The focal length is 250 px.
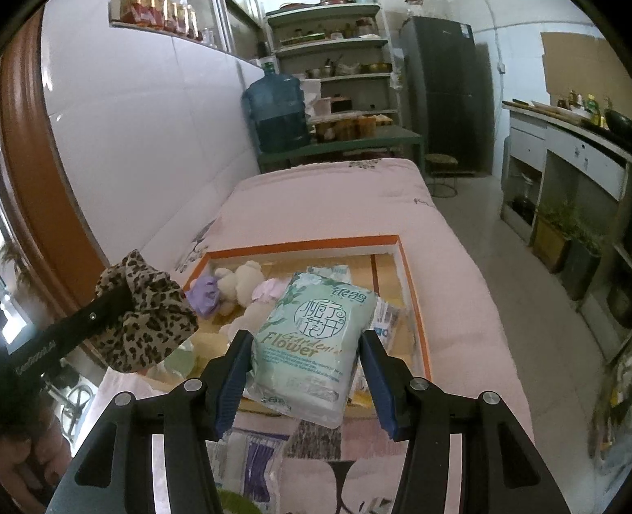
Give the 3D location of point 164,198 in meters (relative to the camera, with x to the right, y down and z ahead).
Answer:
(-0.323, -0.131, 0.459)

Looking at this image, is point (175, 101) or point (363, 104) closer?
point (175, 101)

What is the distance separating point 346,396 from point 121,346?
0.147 meters

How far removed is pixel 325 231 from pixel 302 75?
6.473 feet

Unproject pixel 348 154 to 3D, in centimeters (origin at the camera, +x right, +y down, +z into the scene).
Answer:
(21.9, -67.3, 155.5)

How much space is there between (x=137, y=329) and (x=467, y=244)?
141.8cm

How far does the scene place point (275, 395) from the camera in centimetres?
9.6

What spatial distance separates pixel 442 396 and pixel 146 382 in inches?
12.39

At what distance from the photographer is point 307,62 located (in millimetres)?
1774

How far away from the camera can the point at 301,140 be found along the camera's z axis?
113.6 centimetres

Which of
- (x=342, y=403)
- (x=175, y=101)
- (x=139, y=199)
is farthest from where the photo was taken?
(x=175, y=101)

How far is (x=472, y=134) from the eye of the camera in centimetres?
173.6

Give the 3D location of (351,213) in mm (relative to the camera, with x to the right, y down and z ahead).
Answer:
(67, -83, 471)

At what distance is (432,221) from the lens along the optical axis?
0.411m

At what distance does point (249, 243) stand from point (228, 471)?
14.54 inches

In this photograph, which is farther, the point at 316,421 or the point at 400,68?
the point at 400,68

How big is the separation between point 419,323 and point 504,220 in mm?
1560

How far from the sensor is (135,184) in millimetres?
368

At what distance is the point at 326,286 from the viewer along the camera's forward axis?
0.440ft

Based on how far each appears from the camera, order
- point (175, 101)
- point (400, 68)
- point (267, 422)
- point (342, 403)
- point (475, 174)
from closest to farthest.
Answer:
point (342, 403)
point (267, 422)
point (175, 101)
point (400, 68)
point (475, 174)

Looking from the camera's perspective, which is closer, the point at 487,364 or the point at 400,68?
the point at 487,364

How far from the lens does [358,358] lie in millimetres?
112

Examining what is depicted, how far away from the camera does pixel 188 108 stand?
1.785ft
